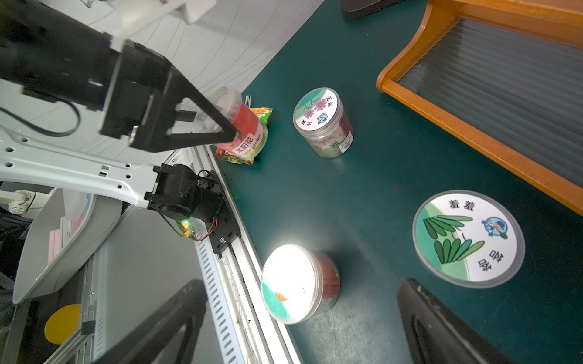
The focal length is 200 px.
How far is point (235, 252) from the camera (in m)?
0.416
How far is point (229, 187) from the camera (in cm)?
49.6
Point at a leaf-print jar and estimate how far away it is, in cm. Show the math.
Pixel: (320, 119)
Edges: (300, 133), (345, 114)
Size in the image = sqrt((345 - 300)^2 + (133 - 114)^2) = 49 px
True size ≈ 7.9 cm
Depth = focal length * true size / size in the image = 200 * 7.9 / 49 = 32.2 cm
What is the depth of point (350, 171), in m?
0.365
